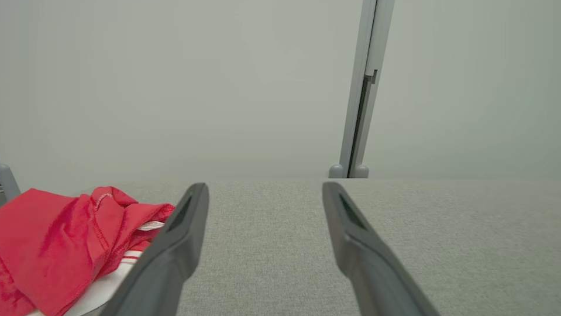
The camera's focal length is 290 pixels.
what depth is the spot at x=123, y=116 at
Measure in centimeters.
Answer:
73.3 cm
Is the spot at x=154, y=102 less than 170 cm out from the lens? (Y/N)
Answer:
Y
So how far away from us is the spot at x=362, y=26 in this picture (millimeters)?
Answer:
690 mm
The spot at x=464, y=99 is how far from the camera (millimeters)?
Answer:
770 mm
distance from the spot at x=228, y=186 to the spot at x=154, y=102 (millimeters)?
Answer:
391 mm
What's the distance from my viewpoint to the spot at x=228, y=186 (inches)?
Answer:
18.6 in
